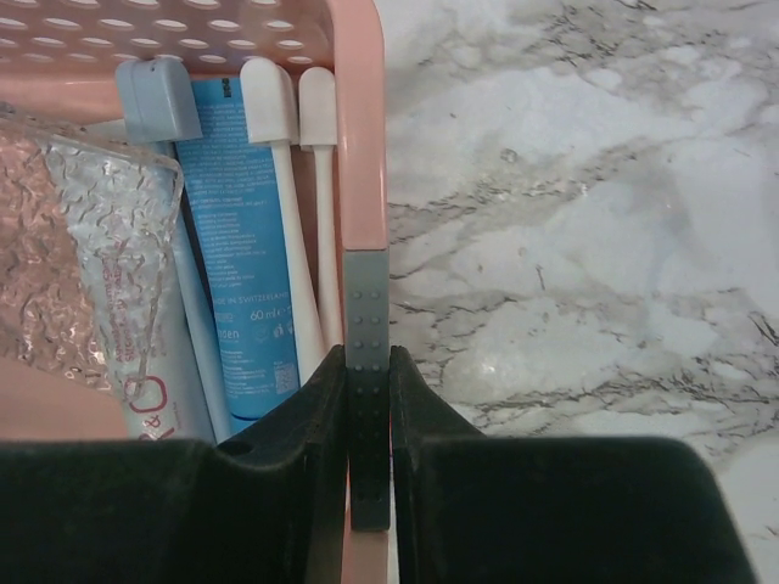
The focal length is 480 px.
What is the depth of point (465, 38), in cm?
18.2
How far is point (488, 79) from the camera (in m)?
0.185
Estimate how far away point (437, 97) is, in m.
0.187
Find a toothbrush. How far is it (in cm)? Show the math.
Location: (318, 82)
Edge pixels: (316, 67), (324, 338)
Size in the image = sqrt((324 - 316)^2 + (338 - 67)^2) = 271 px
Actual size ≈ 10.1 cm
Depth = focal length * actual size / size in the image = 480 * 10.1 / 271 = 17.9 cm
